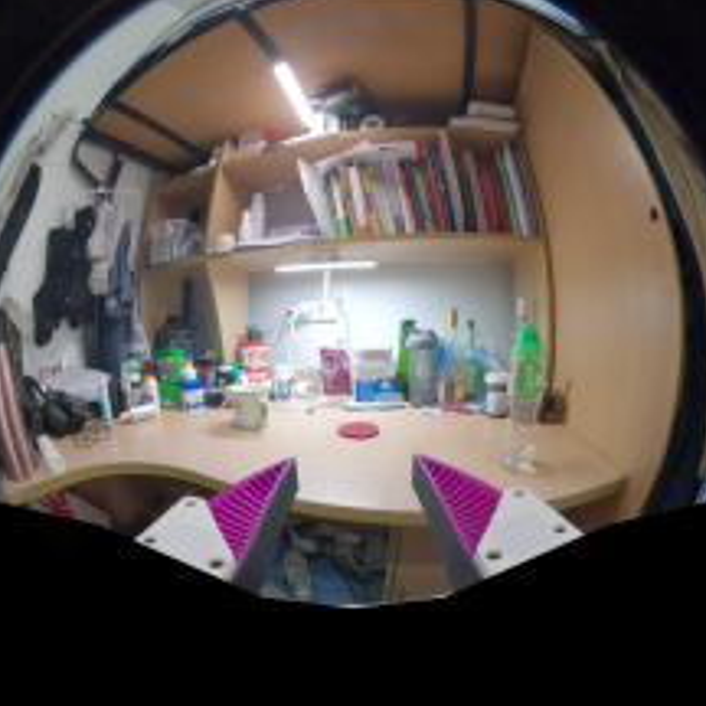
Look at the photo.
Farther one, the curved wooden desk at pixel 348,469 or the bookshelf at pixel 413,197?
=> bookshelf
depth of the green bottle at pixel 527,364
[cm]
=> 35.3
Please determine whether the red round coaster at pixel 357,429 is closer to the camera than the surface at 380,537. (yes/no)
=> Yes
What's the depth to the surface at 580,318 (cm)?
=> 48.0
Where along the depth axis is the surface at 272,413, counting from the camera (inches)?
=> 29.3
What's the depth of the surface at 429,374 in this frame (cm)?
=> 76.6
